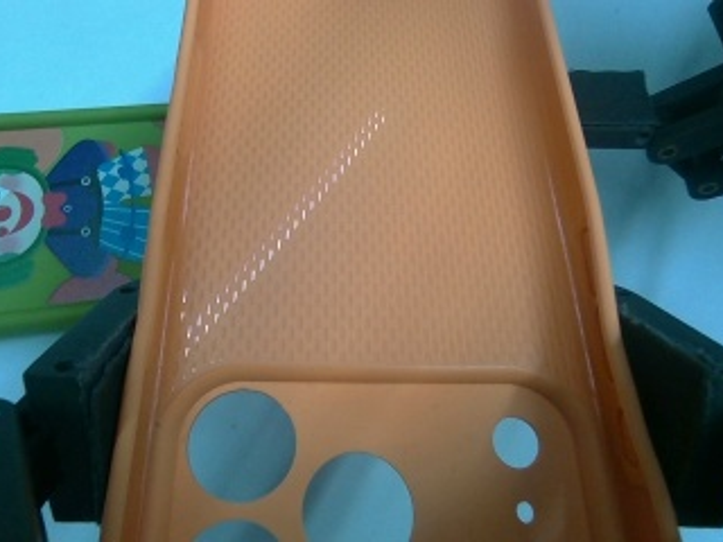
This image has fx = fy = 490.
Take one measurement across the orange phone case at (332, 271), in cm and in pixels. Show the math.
Real span ≈ 6.9 cm
Opposite edges: (145, 271), (608, 271)
Span in the image = 608 - 145 = 463 px
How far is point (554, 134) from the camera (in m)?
0.088
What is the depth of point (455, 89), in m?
0.094
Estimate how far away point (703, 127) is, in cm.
13.1
